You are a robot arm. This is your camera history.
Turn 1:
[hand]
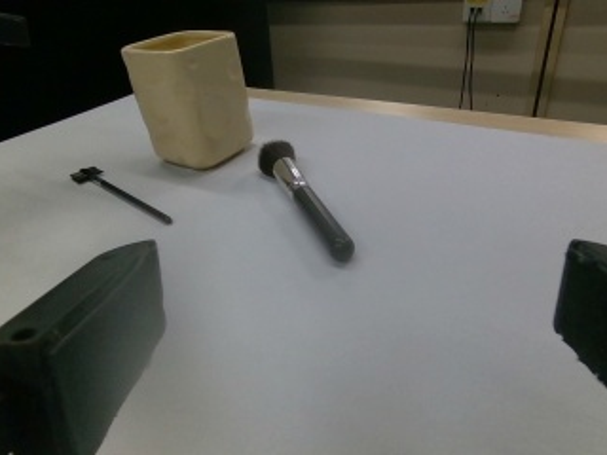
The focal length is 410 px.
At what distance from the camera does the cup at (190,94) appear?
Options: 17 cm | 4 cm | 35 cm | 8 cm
35 cm
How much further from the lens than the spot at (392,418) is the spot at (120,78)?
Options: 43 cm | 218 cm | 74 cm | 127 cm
74 cm
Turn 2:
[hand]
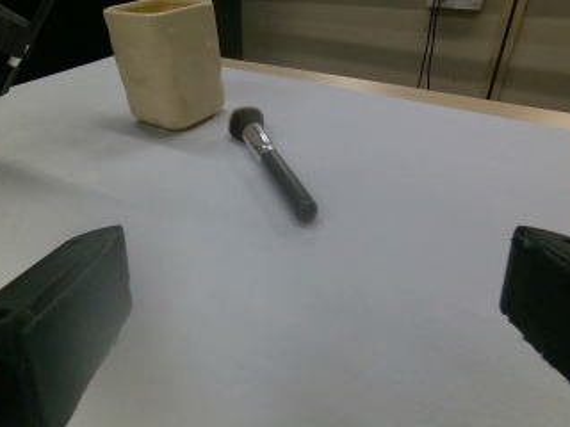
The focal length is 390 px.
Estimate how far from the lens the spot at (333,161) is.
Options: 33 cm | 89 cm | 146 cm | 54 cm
33 cm
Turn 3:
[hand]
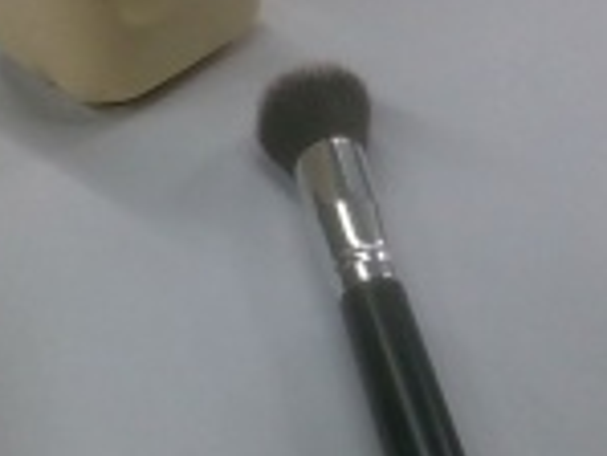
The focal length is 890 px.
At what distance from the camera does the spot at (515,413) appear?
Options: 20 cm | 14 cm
20 cm
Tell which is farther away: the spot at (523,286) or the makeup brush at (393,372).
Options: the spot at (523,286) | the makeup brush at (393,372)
the spot at (523,286)
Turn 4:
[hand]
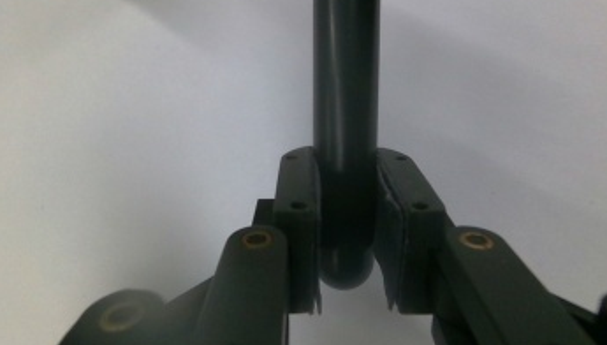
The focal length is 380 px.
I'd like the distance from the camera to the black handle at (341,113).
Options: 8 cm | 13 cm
8 cm
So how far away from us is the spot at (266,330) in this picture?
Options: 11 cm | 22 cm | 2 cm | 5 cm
5 cm
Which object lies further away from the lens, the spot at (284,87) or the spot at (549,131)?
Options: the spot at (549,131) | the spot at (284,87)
the spot at (284,87)
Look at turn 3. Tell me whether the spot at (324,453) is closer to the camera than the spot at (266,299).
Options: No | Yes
Yes
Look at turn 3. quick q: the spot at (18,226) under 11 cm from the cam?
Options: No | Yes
No
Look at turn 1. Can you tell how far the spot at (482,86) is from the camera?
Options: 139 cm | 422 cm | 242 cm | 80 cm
139 cm
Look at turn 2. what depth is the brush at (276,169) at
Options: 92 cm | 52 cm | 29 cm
29 cm
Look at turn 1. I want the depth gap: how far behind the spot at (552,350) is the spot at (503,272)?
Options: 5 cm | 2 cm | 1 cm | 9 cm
5 cm
